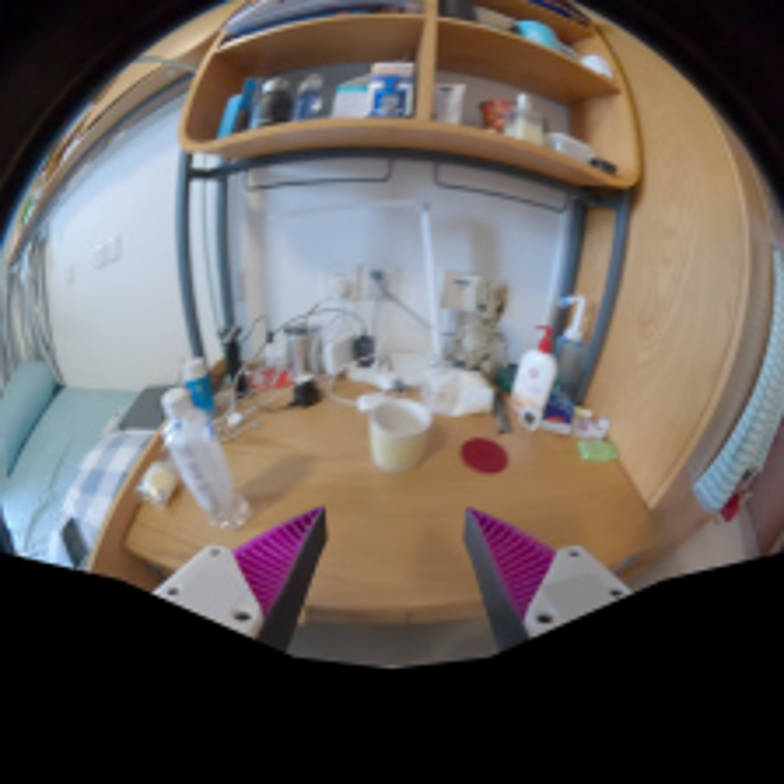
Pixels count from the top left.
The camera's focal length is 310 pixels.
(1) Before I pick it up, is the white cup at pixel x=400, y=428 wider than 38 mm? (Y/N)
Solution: Y
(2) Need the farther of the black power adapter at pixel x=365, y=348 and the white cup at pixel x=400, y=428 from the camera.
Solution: the black power adapter
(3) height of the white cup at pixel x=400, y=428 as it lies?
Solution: ~81 mm
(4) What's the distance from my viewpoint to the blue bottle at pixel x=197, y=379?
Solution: ~485 mm
